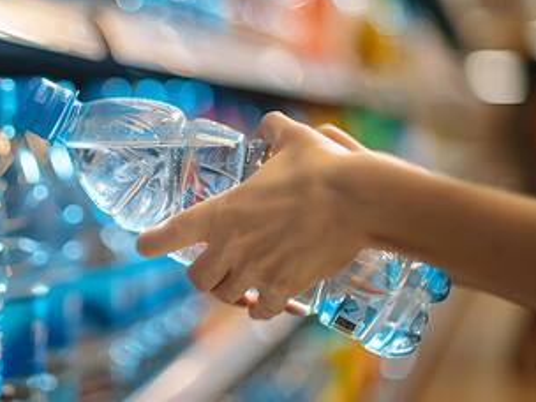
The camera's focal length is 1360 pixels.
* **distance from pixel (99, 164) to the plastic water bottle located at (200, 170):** 6.3 cm
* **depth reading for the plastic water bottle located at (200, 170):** 73.6 cm
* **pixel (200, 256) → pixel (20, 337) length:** 12.9 cm
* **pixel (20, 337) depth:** 65.0 cm
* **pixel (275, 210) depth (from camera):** 53.5 cm
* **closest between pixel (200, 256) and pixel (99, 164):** pixel (200, 256)
